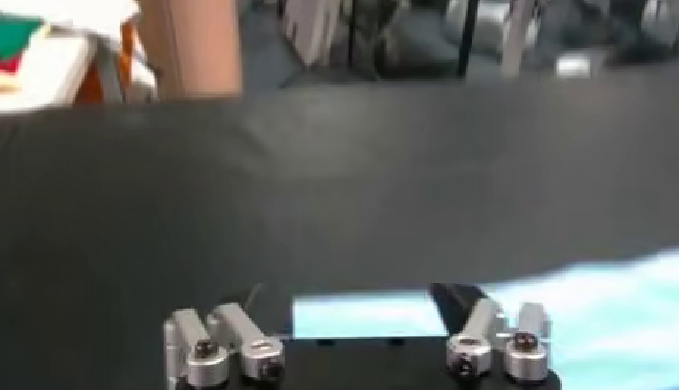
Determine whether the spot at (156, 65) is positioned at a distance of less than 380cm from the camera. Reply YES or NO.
YES
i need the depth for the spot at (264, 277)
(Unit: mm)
345mm
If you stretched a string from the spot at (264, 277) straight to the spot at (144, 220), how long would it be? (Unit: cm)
11.9cm
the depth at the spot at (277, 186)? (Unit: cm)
42.9cm
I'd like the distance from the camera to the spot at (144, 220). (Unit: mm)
387mm
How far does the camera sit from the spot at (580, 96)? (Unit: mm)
596mm
